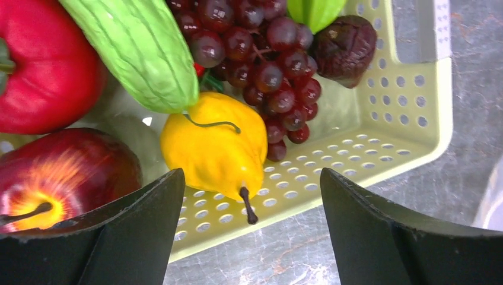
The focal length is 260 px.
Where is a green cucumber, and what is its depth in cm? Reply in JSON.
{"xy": [130, 27], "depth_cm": 11.6}
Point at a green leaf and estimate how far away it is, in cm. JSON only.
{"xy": [315, 13], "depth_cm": 17.7}
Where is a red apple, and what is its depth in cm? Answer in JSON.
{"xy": [70, 171], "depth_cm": 12.4}
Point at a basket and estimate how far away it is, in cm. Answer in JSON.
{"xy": [381, 126], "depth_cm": 22.0}
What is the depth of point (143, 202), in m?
0.095
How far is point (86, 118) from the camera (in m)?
0.192
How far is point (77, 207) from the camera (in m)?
0.124
